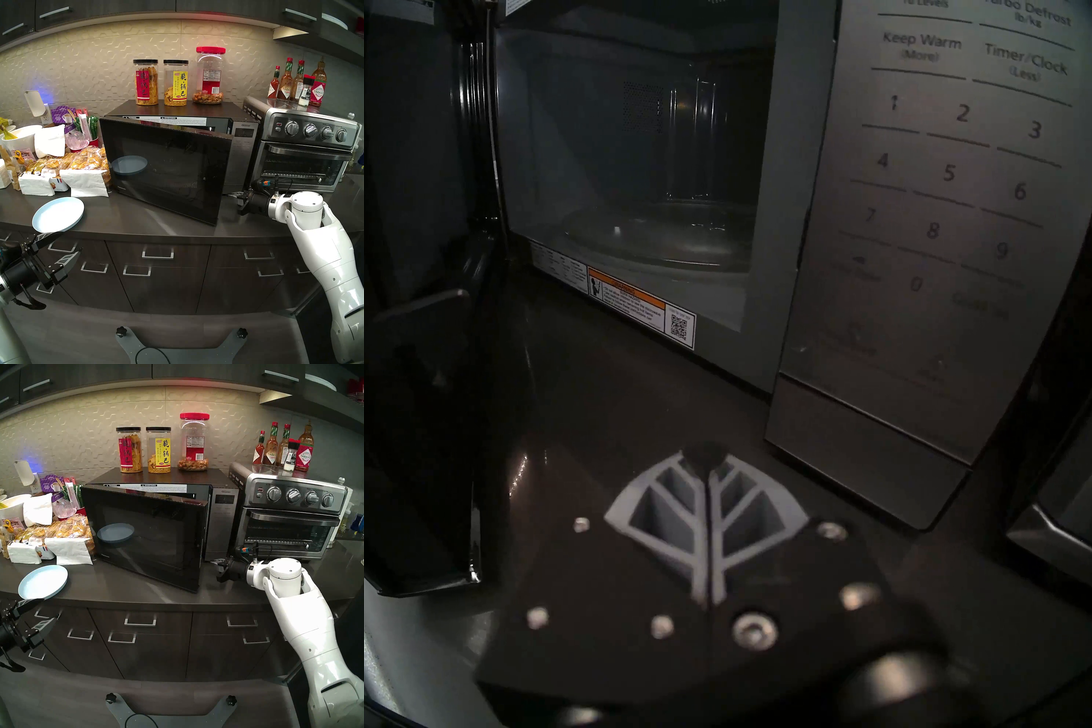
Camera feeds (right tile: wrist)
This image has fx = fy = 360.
I'd like the distance from the camera to pixel (616, 190). Measure in inches. Number only.
=> 18.9
Relative to the camera, is the silver keypad located at (950, 203) farther off than pixel (537, 243)? Write 1 for yes and 0 for no.
=> 0
how far away is pixel (427, 551) from the camera in this shot
Measure in inches. Number only.
=> 3.8
Looking at this photo, what's the depth of pixel (912, 580)? Measure in inches. Number only.
=> 5.6
Please report the distance between the lens and pixel (620, 330). Measure in inches. Number only.
=> 11.8
